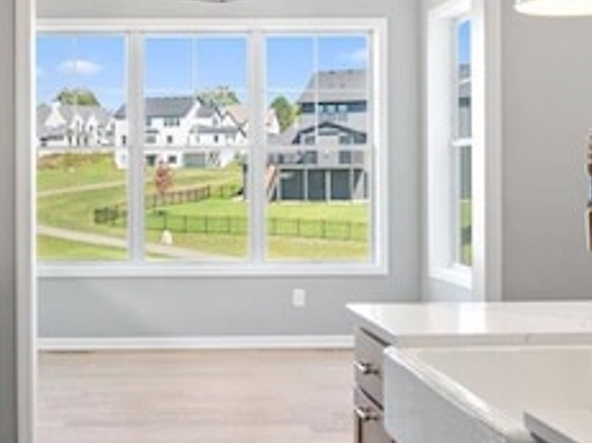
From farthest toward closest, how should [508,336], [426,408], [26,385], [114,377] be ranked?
1. [114,377]
2. [26,385]
3. [508,336]
4. [426,408]

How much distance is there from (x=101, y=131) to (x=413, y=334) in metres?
5.01

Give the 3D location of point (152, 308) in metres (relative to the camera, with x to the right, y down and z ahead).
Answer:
(-1.02, 0.62, 7.08)

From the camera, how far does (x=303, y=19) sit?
716cm

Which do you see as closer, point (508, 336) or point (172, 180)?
point (508, 336)

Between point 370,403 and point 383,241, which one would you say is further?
point 383,241

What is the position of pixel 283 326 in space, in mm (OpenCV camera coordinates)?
(-109, 740, 7237)

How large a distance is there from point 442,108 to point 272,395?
2.48m

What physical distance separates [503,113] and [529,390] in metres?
1.78

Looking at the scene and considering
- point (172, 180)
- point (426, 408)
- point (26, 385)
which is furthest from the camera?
point (172, 180)

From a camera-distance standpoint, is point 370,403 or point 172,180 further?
point 172,180

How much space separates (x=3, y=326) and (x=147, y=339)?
10.9 feet

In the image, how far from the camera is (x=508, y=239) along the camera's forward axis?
4.07 meters

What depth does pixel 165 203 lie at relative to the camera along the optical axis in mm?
7208

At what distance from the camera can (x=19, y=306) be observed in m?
3.80

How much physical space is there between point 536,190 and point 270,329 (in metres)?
3.44

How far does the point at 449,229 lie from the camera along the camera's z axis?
7.04 meters

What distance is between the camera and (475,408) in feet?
6.02

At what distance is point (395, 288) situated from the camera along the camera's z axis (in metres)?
7.34

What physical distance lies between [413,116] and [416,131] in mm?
111

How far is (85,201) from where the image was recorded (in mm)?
7132

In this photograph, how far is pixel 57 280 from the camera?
22.8ft

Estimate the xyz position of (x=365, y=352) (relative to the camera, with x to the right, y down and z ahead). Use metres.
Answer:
(0.17, 0.34, 2.71)
